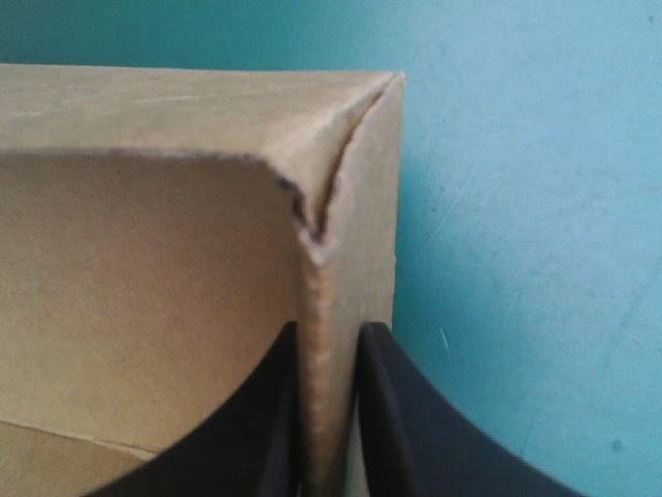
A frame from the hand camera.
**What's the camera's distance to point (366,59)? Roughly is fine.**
9 inches

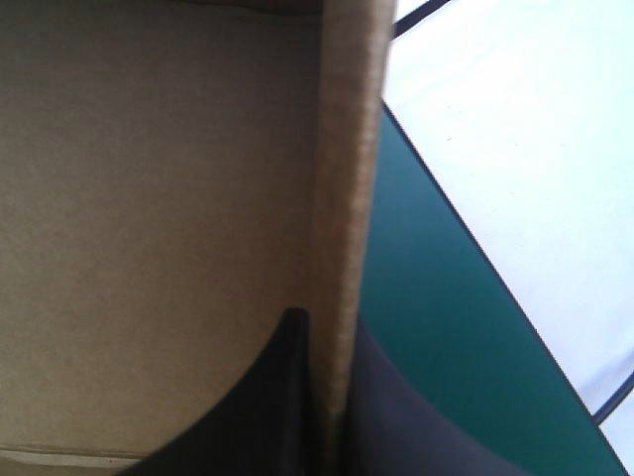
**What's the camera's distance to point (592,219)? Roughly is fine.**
13 inches

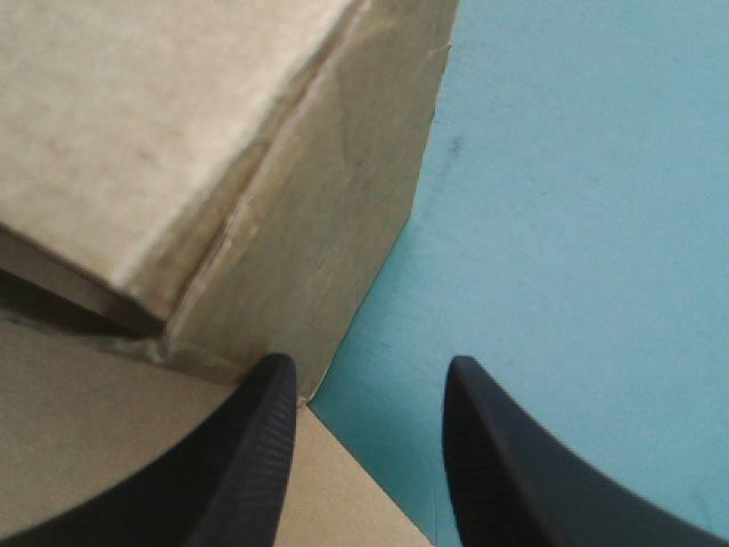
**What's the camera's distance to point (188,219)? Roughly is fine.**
3 inches

